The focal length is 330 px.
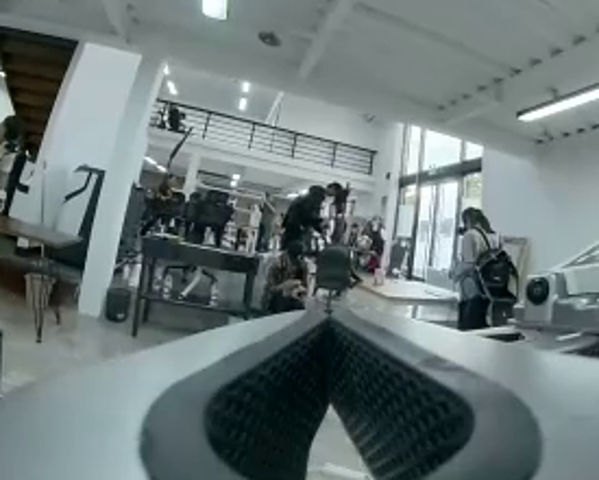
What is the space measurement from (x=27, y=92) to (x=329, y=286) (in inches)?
193.84

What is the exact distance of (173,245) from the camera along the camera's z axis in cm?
285.5

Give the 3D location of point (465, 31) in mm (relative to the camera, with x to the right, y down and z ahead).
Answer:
(1373, -1653, 2112)

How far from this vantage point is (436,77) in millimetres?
2981

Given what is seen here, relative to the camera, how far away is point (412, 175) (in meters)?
5.398

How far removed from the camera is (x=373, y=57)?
9.338 feet

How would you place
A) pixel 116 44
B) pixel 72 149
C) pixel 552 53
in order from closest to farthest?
1. pixel 552 53
2. pixel 116 44
3. pixel 72 149

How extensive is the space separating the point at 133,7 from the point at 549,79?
14.090 feet

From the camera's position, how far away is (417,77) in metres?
3.060

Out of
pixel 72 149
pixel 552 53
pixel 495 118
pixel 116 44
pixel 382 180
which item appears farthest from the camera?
pixel 382 180

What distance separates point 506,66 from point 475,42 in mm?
525

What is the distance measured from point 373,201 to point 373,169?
1.809 ft

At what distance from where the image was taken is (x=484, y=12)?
1.815m

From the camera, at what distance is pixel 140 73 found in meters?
2.912

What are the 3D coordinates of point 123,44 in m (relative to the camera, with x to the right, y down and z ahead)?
(-1.947, -1.958, 2.863)

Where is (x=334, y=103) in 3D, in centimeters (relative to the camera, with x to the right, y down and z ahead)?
(39.2, -154.5, 349.3)

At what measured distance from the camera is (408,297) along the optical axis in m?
2.800

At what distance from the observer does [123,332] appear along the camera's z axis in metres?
2.821

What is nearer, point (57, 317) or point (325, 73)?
point (57, 317)

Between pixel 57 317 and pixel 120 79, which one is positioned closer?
pixel 57 317

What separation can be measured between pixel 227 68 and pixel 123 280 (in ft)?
8.157

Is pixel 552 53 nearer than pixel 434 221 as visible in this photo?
Yes

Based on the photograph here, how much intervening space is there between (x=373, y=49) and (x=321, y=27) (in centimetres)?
61.9
